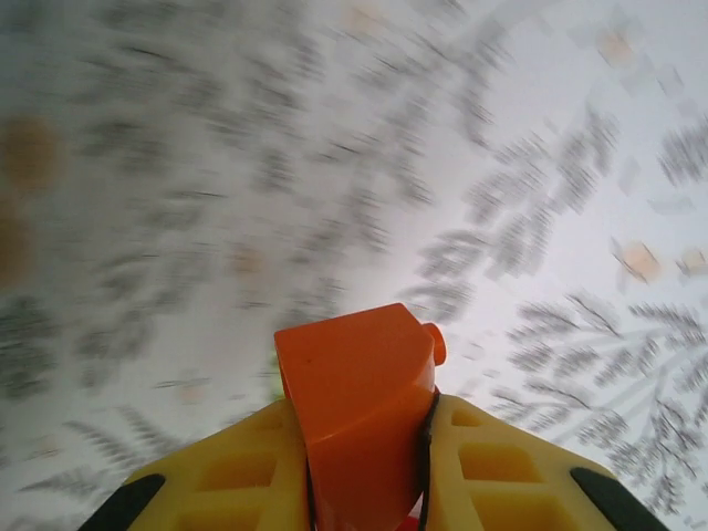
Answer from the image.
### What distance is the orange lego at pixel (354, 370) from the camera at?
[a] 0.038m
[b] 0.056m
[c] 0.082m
c

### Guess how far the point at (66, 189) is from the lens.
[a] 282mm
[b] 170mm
b

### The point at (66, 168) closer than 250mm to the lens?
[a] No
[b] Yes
b

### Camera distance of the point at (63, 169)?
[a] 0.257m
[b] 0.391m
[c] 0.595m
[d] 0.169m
d

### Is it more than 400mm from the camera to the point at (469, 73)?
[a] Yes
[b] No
b

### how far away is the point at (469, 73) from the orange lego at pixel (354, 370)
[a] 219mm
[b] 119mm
b

